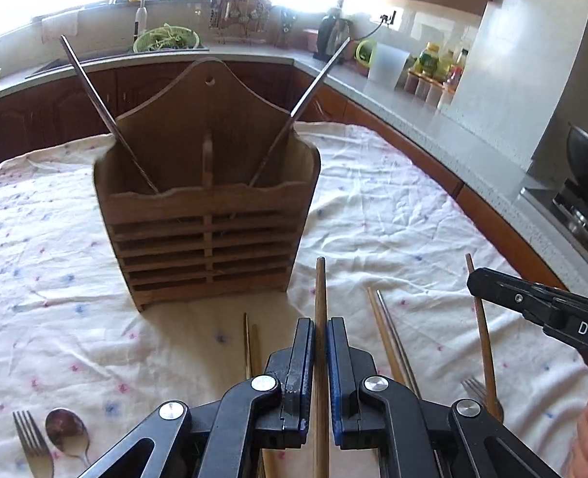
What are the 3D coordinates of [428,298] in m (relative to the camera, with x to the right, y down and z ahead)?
(0.144, 0.064, 0.296)

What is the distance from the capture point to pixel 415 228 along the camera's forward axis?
1.278ft

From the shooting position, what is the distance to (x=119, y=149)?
0.176 metres

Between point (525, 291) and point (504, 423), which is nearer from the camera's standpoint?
point (525, 291)

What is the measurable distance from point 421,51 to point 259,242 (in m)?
1.363

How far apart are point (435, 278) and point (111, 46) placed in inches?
67.17

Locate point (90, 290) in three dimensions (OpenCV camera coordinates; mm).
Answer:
(-191, 45, 229)

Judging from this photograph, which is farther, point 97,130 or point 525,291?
point 97,130

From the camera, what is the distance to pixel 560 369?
233 mm

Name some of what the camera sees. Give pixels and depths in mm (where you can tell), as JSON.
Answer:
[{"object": "wooden utensil holder", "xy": [207, 228], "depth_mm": 197}, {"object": "wooden chopstick", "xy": [320, 292]}, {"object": "kettle", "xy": [333, 31], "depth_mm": 1089}, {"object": "fork", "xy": [33, 445]}, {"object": "white pitcher", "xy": [388, 63], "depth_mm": 878}, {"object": "stove", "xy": [580, 220]}]

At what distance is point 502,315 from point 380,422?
12.82 inches

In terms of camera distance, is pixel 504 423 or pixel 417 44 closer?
pixel 504 423

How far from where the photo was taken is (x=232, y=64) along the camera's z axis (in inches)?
40.14

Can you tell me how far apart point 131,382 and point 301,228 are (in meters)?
0.178

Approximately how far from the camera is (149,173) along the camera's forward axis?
0.670ft

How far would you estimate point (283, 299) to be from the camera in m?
0.267

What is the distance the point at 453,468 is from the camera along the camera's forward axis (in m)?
0.050

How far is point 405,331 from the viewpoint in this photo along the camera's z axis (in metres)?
0.261
